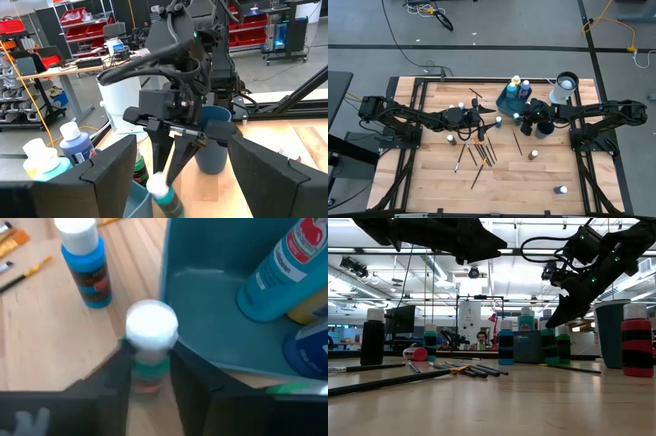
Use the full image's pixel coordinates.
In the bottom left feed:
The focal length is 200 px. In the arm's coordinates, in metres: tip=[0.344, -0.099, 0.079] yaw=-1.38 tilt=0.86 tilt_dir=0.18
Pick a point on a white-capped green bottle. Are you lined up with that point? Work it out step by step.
White-capped green bottle: pixel (148, 349)
Where the gripper would land if it went straight down: (154, 361)
Error right in the image: about -0.005 m
Error up in the image: about 0.001 m
Image right, in the arm's axes = (cos(yaw), sin(yaw)) = (cos(-1.38), sin(-1.38)) = (0.190, -0.982)
Image up, in the arm's axes = (-sin(yaw), cos(yaw)) = (0.982, 0.190)
Move = error right * image right + error up * image up = -0.005 * (0.190, -0.982) + 0.001 * (0.982, 0.190) = (0.000, 0.005) m
Goal = tip + move = (0.344, -0.099) + (0.000, 0.005) = (0.344, -0.094) m
Distance to move = sqrt(0.000^2 + 0.005^2) = 0.005 m
Lined up (within 0.02 m)? 0.005 < 0.02, so yes
